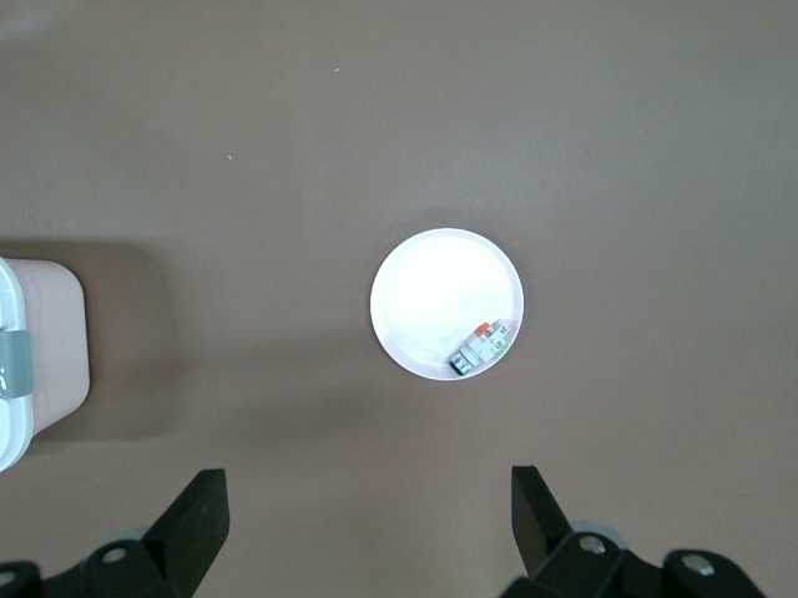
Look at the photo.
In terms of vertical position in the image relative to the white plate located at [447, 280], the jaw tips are further down.
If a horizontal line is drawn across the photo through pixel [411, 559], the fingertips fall above it.
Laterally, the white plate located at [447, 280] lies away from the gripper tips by 7 cm to the right.
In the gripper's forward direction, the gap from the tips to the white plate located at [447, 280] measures 43 cm.
